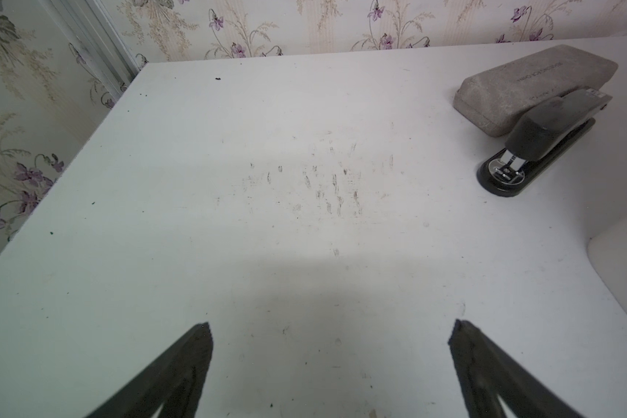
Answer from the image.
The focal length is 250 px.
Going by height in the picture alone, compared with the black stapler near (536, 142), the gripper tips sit lower.
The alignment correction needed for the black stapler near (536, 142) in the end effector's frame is 14.5cm right and 4.0cm up.
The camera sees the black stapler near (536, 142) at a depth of 17.6cm.
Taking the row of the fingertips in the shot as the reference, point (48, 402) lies below it.
